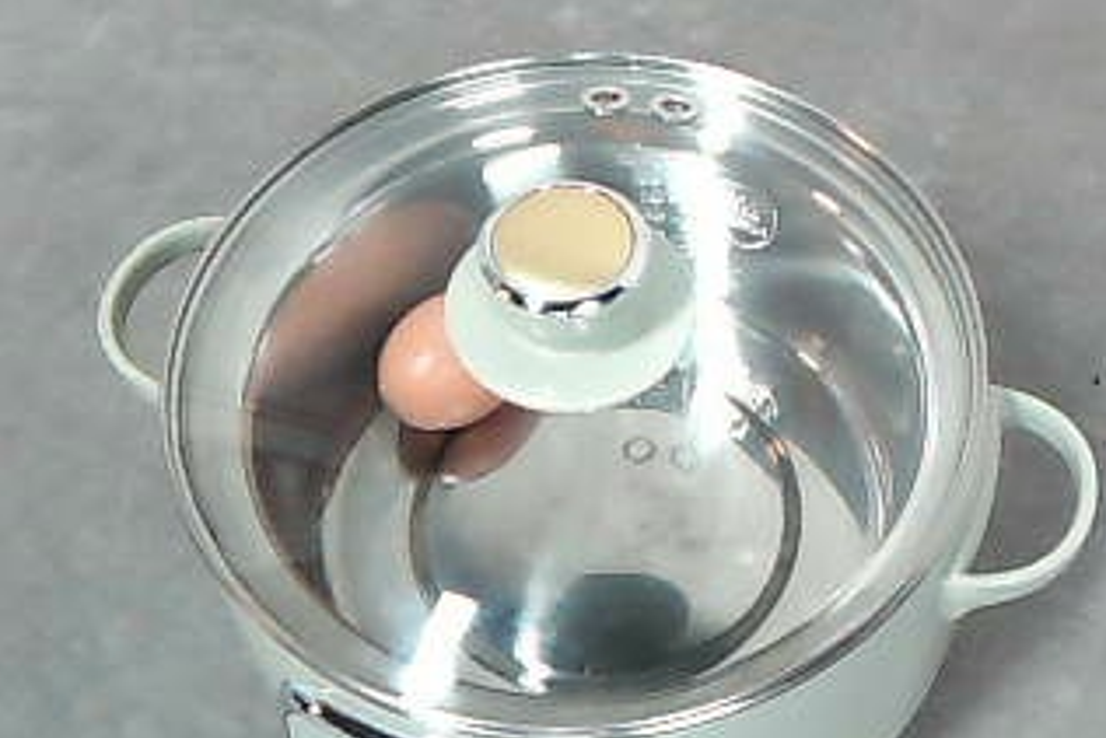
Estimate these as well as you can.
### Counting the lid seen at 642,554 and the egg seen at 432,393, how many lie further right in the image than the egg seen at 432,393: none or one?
one

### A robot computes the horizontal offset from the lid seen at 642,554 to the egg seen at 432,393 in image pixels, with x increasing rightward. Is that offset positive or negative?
negative

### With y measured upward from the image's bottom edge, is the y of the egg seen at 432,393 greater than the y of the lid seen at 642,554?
yes

